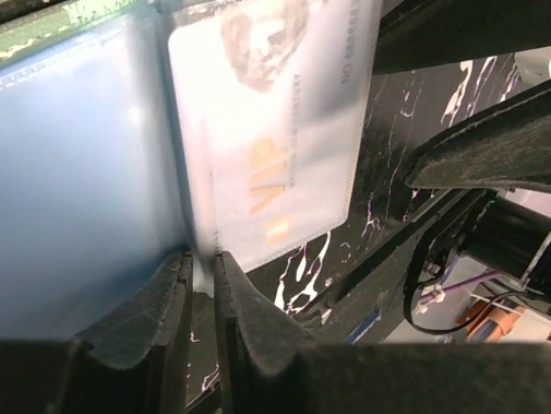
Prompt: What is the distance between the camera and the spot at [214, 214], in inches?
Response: approximately 5.2 inches

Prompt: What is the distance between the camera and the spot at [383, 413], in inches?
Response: approximately 1.3 inches

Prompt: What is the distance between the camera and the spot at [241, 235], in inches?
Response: approximately 5.7 inches

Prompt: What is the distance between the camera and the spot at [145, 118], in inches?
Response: approximately 4.2 inches

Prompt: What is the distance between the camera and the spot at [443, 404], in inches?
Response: approximately 1.3 inches

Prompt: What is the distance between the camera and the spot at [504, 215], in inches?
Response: approximately 17.3 inches

